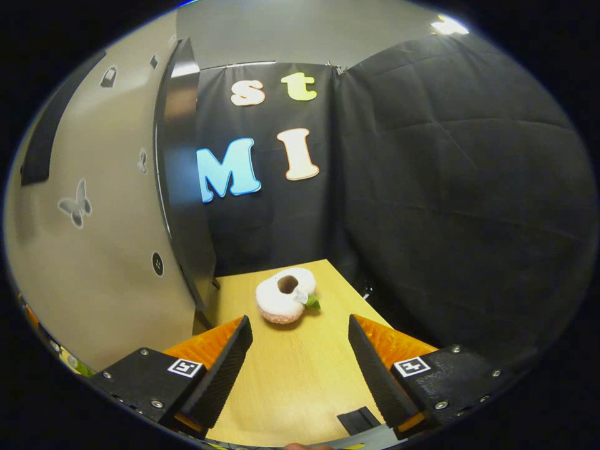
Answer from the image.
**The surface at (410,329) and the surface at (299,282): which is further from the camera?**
the surface at (410,329)

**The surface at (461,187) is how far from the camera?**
It's 19.5 inches away.

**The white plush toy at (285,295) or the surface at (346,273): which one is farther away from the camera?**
The surface at (346,273), I'd say.

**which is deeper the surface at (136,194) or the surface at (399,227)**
The surface at (399,227) lies farther out.

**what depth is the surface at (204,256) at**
The camera is 20.5 inches from the surface at (204,256).

